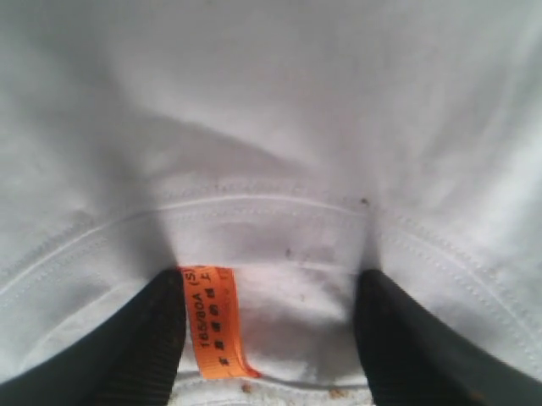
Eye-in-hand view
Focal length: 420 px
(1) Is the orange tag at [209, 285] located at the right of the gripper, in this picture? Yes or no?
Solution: No
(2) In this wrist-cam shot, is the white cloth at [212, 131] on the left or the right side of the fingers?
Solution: Left
